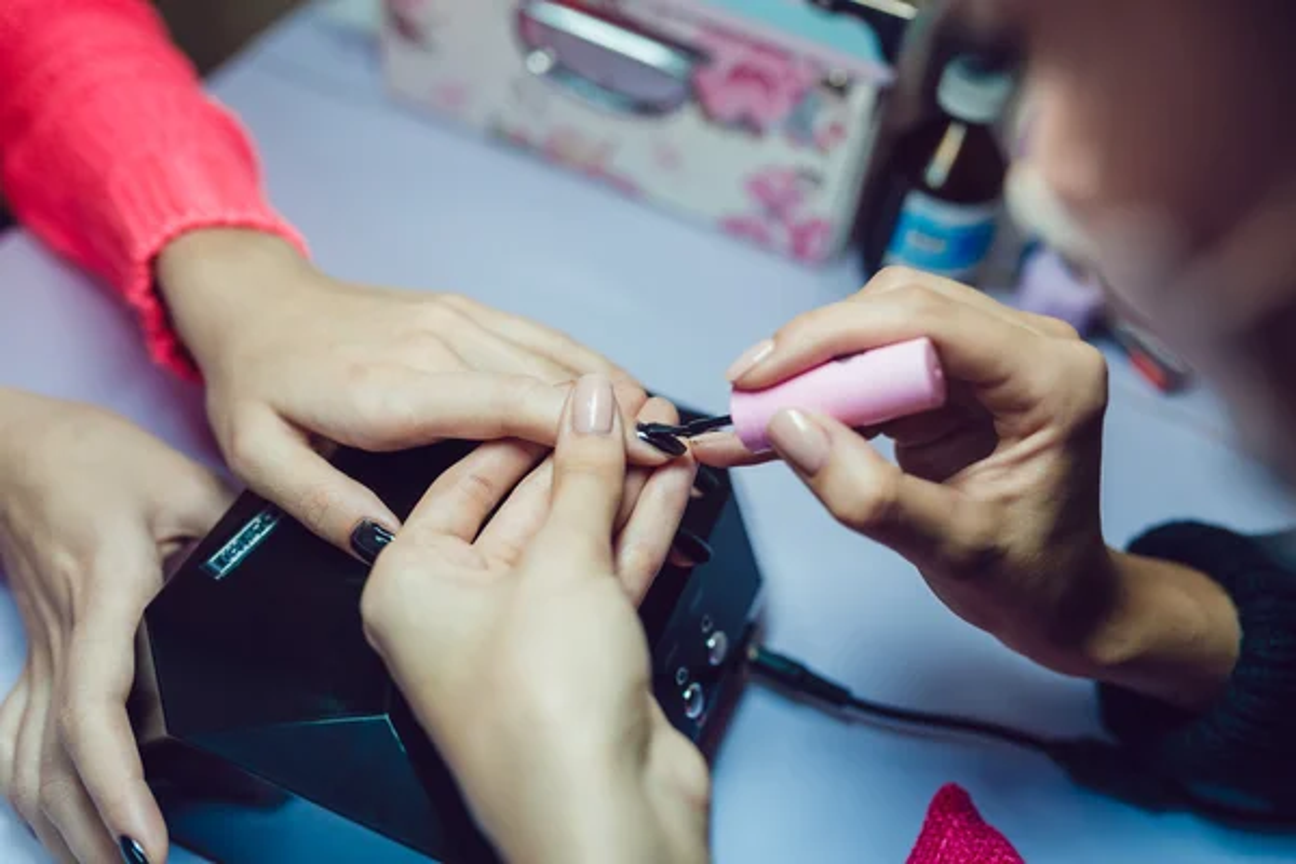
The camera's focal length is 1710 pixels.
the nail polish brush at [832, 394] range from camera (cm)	37.8
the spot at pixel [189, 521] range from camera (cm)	44.1
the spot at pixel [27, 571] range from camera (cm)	43.7
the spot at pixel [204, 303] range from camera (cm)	46.7
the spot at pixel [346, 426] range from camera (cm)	42.1
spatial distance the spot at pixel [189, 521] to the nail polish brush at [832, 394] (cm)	17.4
